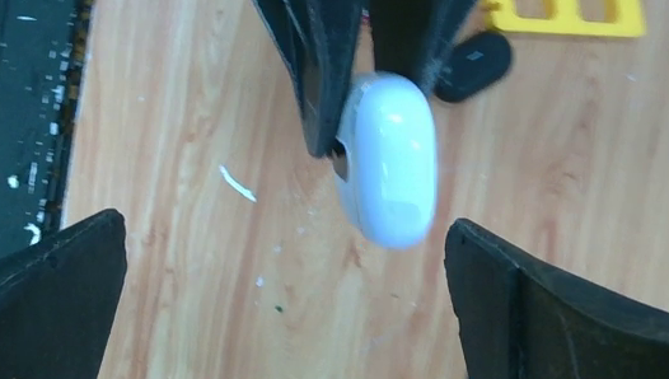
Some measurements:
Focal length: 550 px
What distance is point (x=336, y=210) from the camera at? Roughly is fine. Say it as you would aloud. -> Three hundred ninety-eight millimetres.
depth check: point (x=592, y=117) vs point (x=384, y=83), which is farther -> Point (x=592, y=117).
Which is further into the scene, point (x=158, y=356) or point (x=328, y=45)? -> Point (x=158, y=356).
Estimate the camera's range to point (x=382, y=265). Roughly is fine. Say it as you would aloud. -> Four hundred thirteen millimetres.
